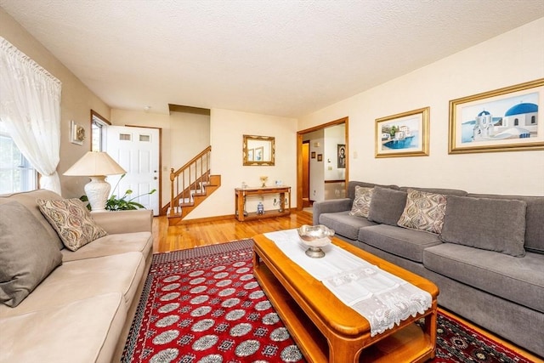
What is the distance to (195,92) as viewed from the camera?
3447 mm

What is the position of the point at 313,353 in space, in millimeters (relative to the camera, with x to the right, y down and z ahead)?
(209, 871, 1055)

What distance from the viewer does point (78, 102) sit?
2.96 meters

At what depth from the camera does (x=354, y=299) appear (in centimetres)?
101

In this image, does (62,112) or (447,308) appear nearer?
(447,308)

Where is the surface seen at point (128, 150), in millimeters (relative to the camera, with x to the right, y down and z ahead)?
(-2997, -640, 4352)

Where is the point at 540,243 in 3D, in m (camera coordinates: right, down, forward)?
(1.95, 0.45, 1.51)

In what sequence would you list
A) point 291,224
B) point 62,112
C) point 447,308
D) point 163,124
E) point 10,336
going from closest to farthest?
1. point 10,336
2. point 447,308
3. point 62,112
4. point 291,224
5. point 163,124

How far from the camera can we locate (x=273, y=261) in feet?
4.86

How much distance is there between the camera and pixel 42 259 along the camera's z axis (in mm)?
1144

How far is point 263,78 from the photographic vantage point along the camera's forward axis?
295cm

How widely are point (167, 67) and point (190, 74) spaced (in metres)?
0.29

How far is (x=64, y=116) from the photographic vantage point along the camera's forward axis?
2568 millimetres

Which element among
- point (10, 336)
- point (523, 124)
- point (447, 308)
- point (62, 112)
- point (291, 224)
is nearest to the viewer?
point (10, 336)

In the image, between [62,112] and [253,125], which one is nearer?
[62,112]

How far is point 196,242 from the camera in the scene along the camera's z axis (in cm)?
306

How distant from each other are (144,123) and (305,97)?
3.68m

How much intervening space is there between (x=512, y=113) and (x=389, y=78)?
56.2 inches

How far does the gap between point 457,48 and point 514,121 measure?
3.14 ft

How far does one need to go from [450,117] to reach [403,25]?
3.92 feet

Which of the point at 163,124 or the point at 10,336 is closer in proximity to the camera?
the point at 10,336

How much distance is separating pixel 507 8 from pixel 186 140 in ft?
17.3

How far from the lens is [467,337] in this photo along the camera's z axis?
132 cm
